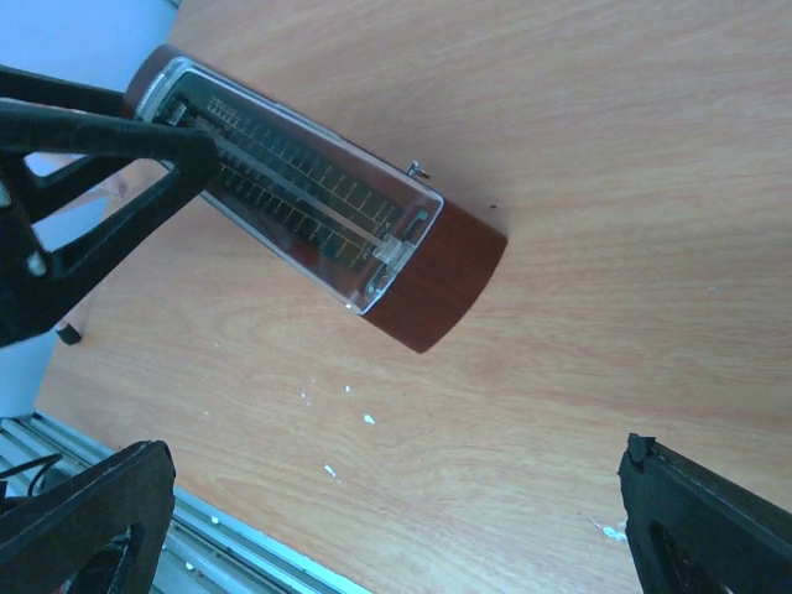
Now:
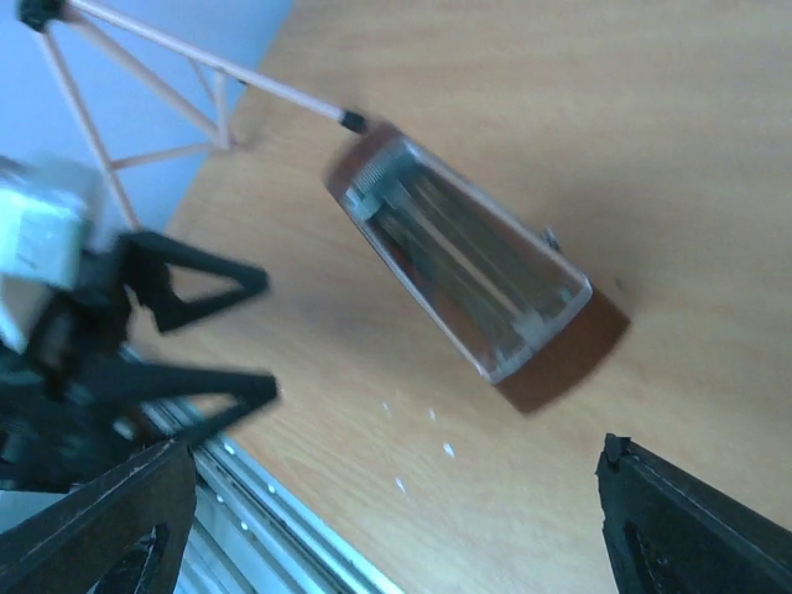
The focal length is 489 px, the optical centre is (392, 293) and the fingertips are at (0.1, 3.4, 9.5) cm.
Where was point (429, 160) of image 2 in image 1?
[213, 76]
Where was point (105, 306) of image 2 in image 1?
out of view
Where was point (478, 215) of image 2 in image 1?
[290, 133]
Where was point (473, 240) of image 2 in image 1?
[299, 165]
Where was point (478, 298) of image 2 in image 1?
[329, 231]
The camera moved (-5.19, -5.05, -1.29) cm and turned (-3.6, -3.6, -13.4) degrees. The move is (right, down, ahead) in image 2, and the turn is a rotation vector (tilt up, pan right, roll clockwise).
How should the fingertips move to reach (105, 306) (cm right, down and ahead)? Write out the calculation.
Same point in image 1: out of view, so can't triangulate
Depth by eye ≈ 22.6 cm
Right of the camera = (x − centre x) × depth / focal length = (105 − 392) × 22.6 / 489 = -13.3 cm
Down from the camera = (y − centre y) × depth / focal length = (306 − 293) × 22.6 / 489 = 0.6 cm
Offset = (right, down, depth) − fingertips = (-13.3, 0.6, 22.6) − (0.1, 3.4, 9.5) = (-13.4, -2.8, 13.1) cm
Would closing now pinch that exact spot? no
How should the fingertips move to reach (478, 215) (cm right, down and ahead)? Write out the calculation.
Same point in image 1: (290, 133)
Lens distortion: small
With the camera's turn undone = (290, 133) rotated by (3.6, 3.6, 13.4) degrees = (363, 84)
Parallax in y = 84 − 215 = -131 px
Pixels from centre = 84 − 293 = -209 px
Depth = (focal length × move down − pixels from centre × move ahead) / parallax = (489 × (-5.05) − (-209) × (-1.29)) / (-131) = (-2469.45 − 269.61) / (-131) = -2739.06 / (-131) = 20.9 cm
Right of the camera = (x − centre x) × depth / focal length = (478 − 392) × 20.9 / 489 = 3.7 cm
Down from the camera = (y − centre y) × depth / focal length = (215 − 293) × 20.9 / 489 = -3.3 cm
Offset = (right, down, depth) − fingertips = (3.7, -3.3, 20.9) − (0.1, 3.4, 9.5) = (3.6, -6.7, 11.4) cm
Would closing now pinch that exact spot? no
